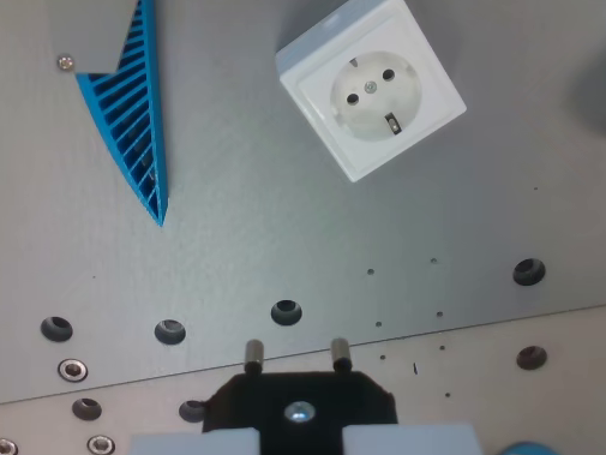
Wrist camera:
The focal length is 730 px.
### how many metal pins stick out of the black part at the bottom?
Two metal pins stick out of it.

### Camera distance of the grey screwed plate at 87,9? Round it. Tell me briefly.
31 centimeters or so.

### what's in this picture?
A white power socket and a blue ribbed part on a grey metal surface, with a black two-pinned part at the bottom edge.

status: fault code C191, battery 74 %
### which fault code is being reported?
The fault code is C191.

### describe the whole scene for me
The camera looks down on a grey metal surface with a lighter panel along the bottom, both dotted with holes. A white square power socket sits near the top, and a blue ribbed triangular part is at the upper left next to a grey plate with a screw. At the bottom edge there is a black part with two metal pins, and part of a blue rounded object shows at the lower right.

